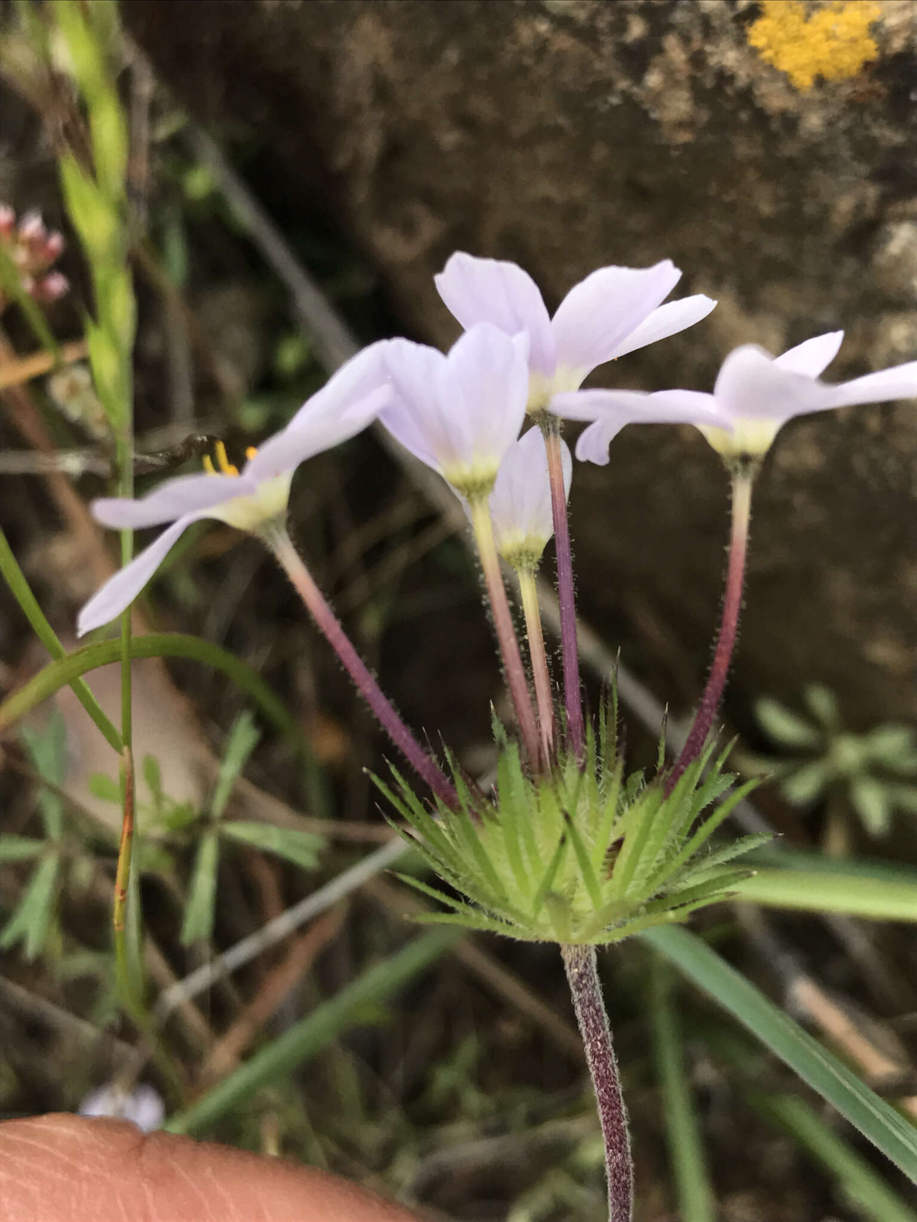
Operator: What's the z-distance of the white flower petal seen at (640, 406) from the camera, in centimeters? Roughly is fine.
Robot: Roughly 6 cm.
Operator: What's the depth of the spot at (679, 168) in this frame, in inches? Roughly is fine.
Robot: Roughly 4 in.
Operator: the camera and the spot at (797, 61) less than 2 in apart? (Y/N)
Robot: N.
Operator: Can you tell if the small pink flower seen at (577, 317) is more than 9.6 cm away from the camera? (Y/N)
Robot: N.
